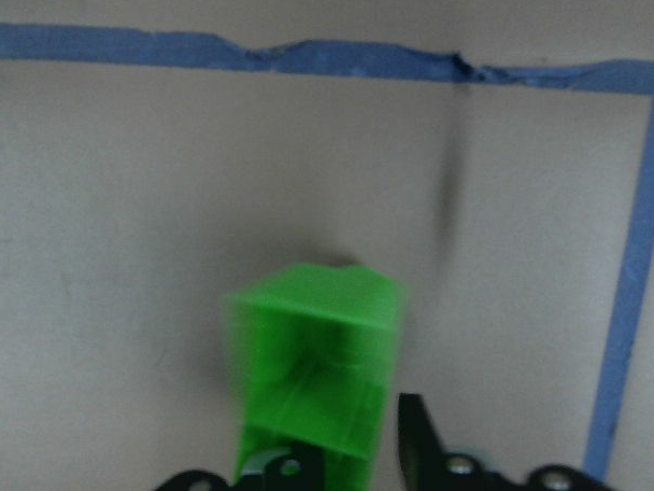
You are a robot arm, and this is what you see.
How far does the camera sit from the point at [470, 462]? A rough figure will do. Reply in plain English.
Answer:
I'd estimate 112 mm.
What's the camera depth reading for the point at [204, 375]? A rough figure will do. Reply in plain English.
Answer:
174 mm from the camera.
Estimate the camera's range to the point at [25, 8]. A rough figure will do. Reply in plain English.
Answer:
Roughly 146 mm.
What is the depth value of the point at [558, 193]? A rough figure will do. Reply in plain English.
Answer:
162 mm, roughly.
